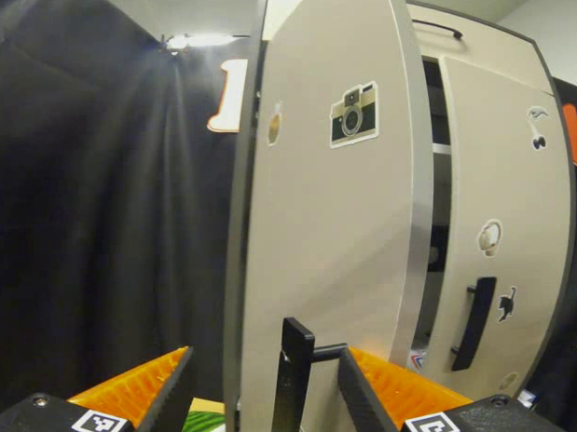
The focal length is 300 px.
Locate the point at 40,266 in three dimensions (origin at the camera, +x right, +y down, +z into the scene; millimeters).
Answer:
(-494, 114, 437)

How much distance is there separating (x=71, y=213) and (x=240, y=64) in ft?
2.357

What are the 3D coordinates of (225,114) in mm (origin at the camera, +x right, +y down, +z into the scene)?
(-191, -357, 852)

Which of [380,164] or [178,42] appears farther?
[178,42]

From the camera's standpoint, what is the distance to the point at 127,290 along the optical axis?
714 millimetres

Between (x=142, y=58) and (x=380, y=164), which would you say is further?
(x=142, y=58)

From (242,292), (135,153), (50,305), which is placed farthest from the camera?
(135,153)

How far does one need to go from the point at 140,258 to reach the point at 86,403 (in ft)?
2.681

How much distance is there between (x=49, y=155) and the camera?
456 millimetres

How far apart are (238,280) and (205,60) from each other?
3.147ft

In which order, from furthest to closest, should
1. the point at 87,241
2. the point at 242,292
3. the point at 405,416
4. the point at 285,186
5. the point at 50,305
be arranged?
the point at 87,241, the point at 50,305, the point at 242,292, the point at 285,186, the point at 405,416

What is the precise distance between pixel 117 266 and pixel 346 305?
72.7 centimetres

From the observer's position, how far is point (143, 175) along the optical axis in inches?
32.01

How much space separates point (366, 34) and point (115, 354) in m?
0.889

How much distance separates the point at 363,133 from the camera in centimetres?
15.3

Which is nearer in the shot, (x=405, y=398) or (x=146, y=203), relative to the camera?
(x=405, y=398)

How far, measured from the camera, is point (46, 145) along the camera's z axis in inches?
17.40

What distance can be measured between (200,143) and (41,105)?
54.8cm

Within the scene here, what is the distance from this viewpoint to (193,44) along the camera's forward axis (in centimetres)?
92.4

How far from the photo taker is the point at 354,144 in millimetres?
160

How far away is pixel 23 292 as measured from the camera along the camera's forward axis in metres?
0.384

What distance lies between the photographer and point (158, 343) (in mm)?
803

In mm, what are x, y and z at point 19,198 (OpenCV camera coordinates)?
(-498, -40, 385)
